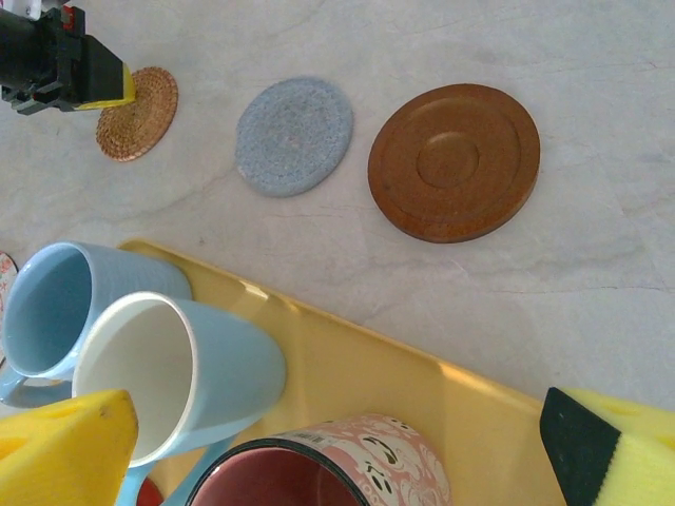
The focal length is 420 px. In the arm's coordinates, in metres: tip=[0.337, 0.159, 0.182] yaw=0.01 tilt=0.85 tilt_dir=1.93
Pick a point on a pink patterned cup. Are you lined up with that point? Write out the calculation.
Pink patterned cup: at (366, 459)
Where the gripper would land if it went straight down: (442, 400)
Gap right in the picture ≈ -0.017 m
Gap up in the picture ≈ -0.020 m
Picture right, in the arm's axes = (cos(yaw), sin(yaw)) = (cos(0.01), sin(0.01)) = (1.000, 0.010)
Picture up, in the arm's axes = (-sin(yaw), cos(yaw)) = (-0.010, 1.000)
Move = gap right × picture right + gap up × picture up = -0.017 × (1.000, 0.010) + (-0.020) × (-0.010, 1.000) = (-0.017, -0.020) m
New position = tip + move = (0.337, 0.159) + (-0.017, -0.020) = (0.320, 0.139) m
Length of the move = √((-0.017)² + (-0.020)²) = 0.026 m
Lined up (within 0.02 m)? 0.026 ≥ 0.02, so no
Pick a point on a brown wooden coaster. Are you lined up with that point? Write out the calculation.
Brown wooden coaster: at (454, 163)
Where the gripper would land if it went straight down: (442, 400)
Gap right in the picture ≈ 0.021 m
Gap up in the picture ≈ 0.145 m
Picture right, in the arm's axes = (cos(yaw), sin(yaw)) = (cos(0.01), sin(0.01)) = (1.000, 0.010)
Picture up, in the arm's axes = (-sin(yaw), cos(yaw)) = (-0.010, 1.000)
Move = gap right × picture right + gap up × picture up = 0.021 × (1.000, 0.010) + 0.145 × (-0.010, 1.000) = (0.020, 0.145) m
New position = tip + move = (0.337, 0.159) + (0.020, 0.145) = (0.357, 0.304) m
Length of the move = √(0.020² + 0.145²) = 0.146 m
Lined up (within 0.02 m)? 0.146 ≥ 0.02, so no
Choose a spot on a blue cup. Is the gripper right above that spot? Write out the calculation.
Blue cup: at (69, 281)
Where the gripper would land if it went straight down: (442, 400)
Gap right in the picture ≈ -0.263 m
Gap up in the picture ≈ 0.086 m
Picture right, in the arm's axes = (cos(yaw), sin(yaw)) = (cos(0.01), sin(0.01)) = (1.000, 0.010)
Picture up, in the arm's axes = (-sin(yaw), cos(yaw)) = (-0.010, 1.000)
Move = gap right × picture right + gap up × picture up = -0.263 × (1.000, 0.010) + 0.086 × (-0.010, 1.000) = (-0.264, 0.083) m
New position = tip + move = (0.337, 0.159) + (-0.264, 0.083) = (0.073, 0.242) m
Length of the move = √((-0.264)² + 0.083²) = 0.277 m
Lined up (within 0.02 m)? 0.277 ≥ 0.02, so no
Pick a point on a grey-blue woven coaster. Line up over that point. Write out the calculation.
Grey-blue woven coaster: at (293, 131)
Where the gripper would land if it went straight down: (442, 400)
Gap right in the picture ≈ -0.097 m
Gap up in the picture ≈ 0.203 m
Picture right, in the arm's axes = (cos(yaw), sin(yaw)) = (cos(0.01), sin(0.01)) = (1.000, 0.010)
Picture up, in the arm's axes = (-sin(yaw), cos(yaw)) = (-0.010, 1.000)
Move = gap right × picture right + gap up × picture up = -0.097 × (1.000, 0.010) + 0.203 × (-0.010, 1.000) = (-0.099, 0.202) m
New position = tip + move = (0.337, 0.159) + (-0.099, 0.202) = (0.238, 0.361) m
Length of the move = √((-0.099)² + 0.202²) = 0.225 m
Already lined up (within 0.02 m)? 0.225 ≥ 0.02, so no
